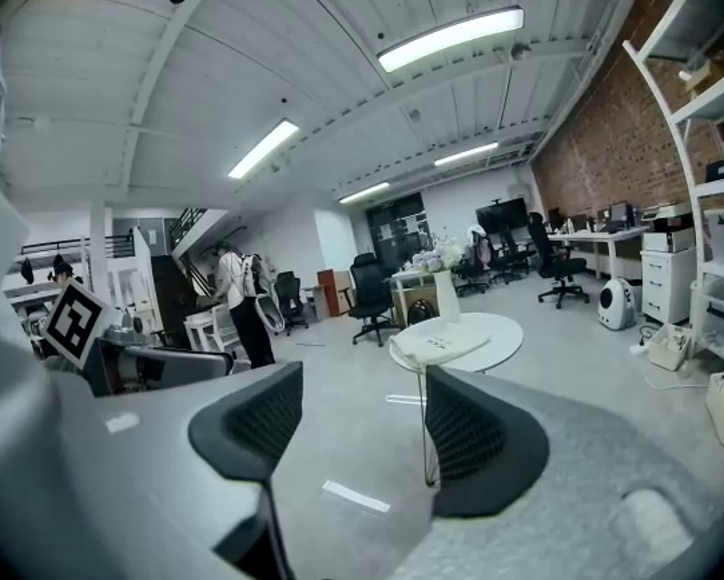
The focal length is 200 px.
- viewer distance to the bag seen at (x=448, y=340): 0.7 meters.
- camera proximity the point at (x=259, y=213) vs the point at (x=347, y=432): The point at (x=347, y=432).
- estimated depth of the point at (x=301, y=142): 2.3 meters.
